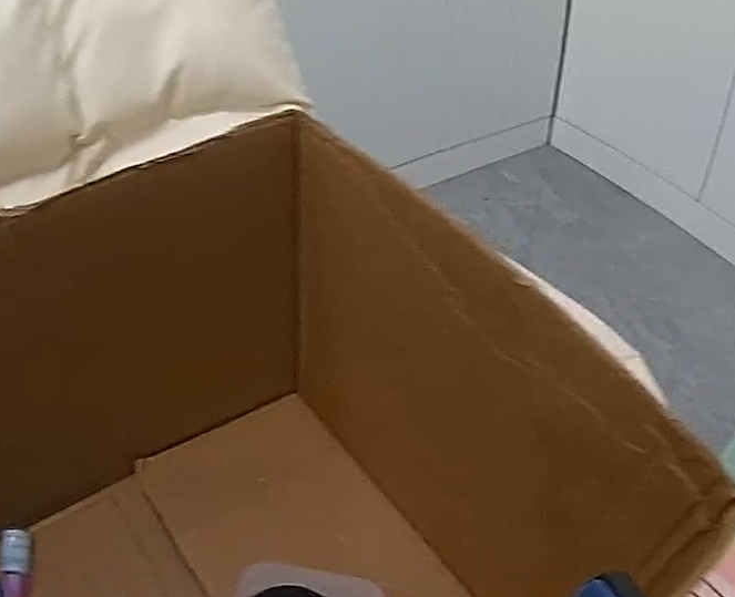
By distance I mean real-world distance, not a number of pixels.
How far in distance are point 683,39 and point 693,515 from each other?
127.5cm

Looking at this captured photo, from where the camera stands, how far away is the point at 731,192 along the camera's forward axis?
4.122ft

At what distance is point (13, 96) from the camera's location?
1.410ft

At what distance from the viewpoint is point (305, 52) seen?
1092 mm

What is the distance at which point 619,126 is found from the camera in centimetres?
144.2

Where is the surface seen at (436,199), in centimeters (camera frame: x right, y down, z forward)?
(14.7, -21.0, 144.0)

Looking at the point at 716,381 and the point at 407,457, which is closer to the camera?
the point at 407,457

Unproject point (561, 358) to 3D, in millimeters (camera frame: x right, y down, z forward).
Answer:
(74, 21, 252)

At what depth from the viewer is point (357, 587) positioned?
341mm

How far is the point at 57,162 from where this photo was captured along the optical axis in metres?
0.47

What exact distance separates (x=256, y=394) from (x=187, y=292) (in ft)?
0.39

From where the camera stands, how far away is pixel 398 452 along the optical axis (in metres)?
0.39

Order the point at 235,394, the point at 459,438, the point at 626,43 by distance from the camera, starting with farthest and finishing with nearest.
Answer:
the point at 626,43
the point at 235,394
the point at 459,438

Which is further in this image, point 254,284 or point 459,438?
point 254,284

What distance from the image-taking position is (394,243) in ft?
1.04

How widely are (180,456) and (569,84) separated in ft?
4.56

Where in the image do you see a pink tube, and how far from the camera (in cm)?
[16, 569], 35.0 cm

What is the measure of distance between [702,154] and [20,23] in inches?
50.44
